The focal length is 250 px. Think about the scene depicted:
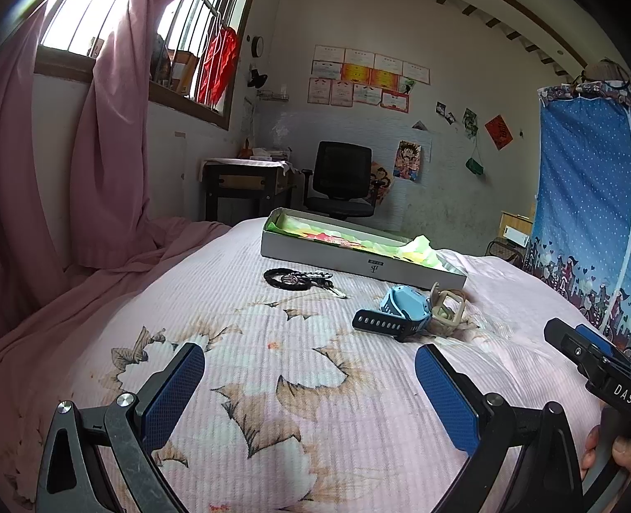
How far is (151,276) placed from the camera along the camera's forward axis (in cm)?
52.2

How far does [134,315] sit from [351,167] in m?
2.015

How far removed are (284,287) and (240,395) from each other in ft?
0.451

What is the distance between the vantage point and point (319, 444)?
0.111 m

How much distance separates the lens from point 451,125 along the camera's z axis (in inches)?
80.61

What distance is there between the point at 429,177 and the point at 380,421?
8.284 ft

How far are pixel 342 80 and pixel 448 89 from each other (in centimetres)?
110.1

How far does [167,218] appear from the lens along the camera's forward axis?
2.812 ft

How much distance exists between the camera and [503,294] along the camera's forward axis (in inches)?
17.48

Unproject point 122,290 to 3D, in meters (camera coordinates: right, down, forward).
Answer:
(-0.429, 0.069, 0.442)

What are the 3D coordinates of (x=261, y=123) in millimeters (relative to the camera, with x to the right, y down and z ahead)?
(-483, -1225, 2069)

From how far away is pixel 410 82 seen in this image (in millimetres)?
1940

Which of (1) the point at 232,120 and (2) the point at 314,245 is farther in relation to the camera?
(1) the point at 232,120

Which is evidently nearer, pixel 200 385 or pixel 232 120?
pixel 200 385

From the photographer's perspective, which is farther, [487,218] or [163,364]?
[487,218]

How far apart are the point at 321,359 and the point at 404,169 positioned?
7.868ft

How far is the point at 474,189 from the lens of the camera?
2.234 metres

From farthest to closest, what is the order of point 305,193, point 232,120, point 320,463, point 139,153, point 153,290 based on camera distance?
point 305,193 > point 232,120 > point 139,153 > point 153,290 > point 320,463

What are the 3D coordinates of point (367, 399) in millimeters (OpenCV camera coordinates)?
(33, 89, 138)

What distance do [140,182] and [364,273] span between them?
58.9 cm

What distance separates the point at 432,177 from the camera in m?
2.230

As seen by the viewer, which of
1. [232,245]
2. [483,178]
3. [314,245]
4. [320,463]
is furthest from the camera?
[483,178]

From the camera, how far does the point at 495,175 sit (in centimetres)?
216.4
